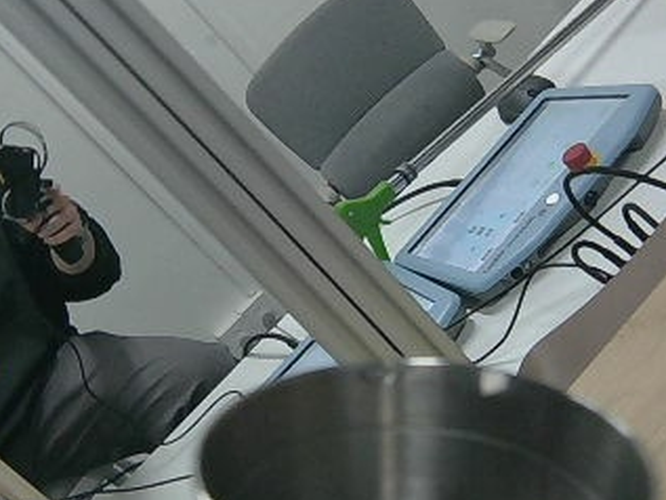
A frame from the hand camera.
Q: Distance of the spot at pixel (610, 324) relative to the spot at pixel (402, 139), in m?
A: 1.56
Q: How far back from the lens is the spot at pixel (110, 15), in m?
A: 0.52
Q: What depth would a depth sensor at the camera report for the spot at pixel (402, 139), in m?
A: 2.18
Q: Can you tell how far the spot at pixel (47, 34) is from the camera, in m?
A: 0.51
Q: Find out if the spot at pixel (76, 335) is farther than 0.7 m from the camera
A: Yes.
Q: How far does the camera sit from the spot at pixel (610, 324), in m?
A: 0.65
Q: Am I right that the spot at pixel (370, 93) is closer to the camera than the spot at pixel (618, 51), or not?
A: No.
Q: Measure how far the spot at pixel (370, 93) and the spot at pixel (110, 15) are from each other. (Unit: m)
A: 1.71
